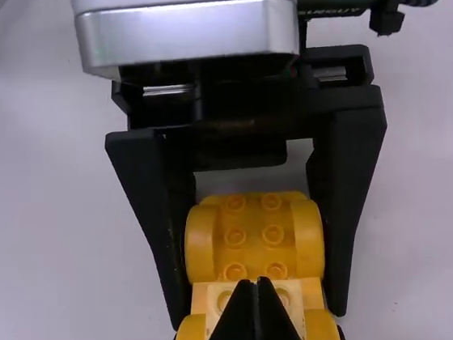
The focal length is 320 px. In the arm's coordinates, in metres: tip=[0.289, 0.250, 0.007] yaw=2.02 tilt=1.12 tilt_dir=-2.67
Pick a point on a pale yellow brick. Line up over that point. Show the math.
Pale yellow brick: at (310, 290)
Going straight down, the gripper lands at: (260, 333)
Error right in the picture ~ 0.019 m
Error up in the picture ~ 0.010 m
Picture right, in the arm's axes = (cos(yaw), sin(yaw)) = (cos(2.02), sin(2.02)) = (-0.434, 0.901)
Picture up, in the arm's axes = (-sin(yaw), cos(yaw)) = (-0.901, -0.434)
Move = error right * picture right + error up * picture up = 0.019 * (-0.434, 0.901) + 0.010 * (-0.901, -0.434) = (-0.017, 0.013) m
Target = tip + move = (0.289, 0.250) + (-0.017, 0.013) = (0.272, 0.263) m
Length of the move = sqrt((-0.017)**2 + 0.013**2) = 0.021 m
Lined up before the move (within 0.02 m)? 0.021 >= 0.02, so no
